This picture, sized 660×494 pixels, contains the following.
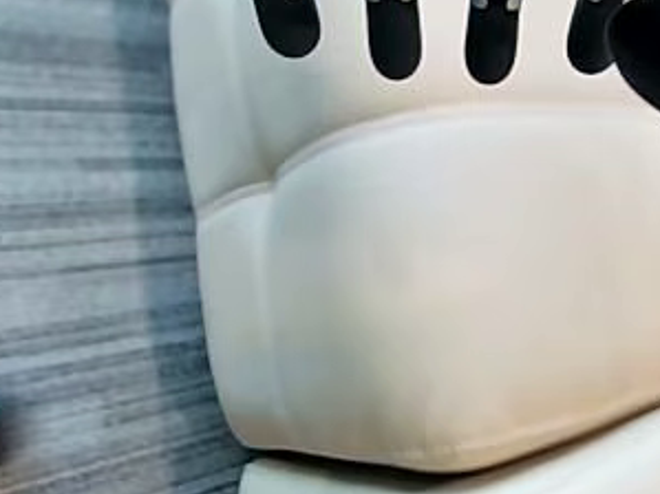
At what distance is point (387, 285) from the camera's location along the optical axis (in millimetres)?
364

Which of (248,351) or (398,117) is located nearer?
(398,117)

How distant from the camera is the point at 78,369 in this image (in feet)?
2.034

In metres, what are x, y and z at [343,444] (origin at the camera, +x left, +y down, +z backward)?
(-0.009, 0.112, -0.406)

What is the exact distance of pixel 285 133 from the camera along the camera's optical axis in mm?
424

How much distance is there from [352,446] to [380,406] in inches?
1.62

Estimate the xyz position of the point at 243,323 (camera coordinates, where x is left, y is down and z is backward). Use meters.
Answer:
(0.058, 0.053, -0.506)

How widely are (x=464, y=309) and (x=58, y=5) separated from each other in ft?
1.654

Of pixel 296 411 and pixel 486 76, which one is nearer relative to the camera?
pixel 486 76

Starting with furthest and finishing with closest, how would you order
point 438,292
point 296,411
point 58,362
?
point 58,362 > point 296,411 > point 438,292

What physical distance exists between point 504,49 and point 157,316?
0.526 m

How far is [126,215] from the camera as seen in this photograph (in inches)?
25.78

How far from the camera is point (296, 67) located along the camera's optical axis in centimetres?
40.9

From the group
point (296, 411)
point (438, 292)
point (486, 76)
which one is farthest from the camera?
point (296, 411)

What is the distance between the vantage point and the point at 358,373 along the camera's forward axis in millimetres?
379

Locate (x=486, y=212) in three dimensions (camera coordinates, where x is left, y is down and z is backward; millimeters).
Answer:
(-83, -18, -357)

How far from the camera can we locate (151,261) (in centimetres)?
65.8

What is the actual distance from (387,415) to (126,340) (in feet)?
1.110

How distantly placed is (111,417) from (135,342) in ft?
0.207

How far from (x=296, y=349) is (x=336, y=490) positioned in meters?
0.088

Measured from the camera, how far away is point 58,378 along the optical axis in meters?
0.614

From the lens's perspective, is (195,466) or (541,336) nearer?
(541,336)

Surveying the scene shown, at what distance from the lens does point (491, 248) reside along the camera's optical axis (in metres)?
0.356
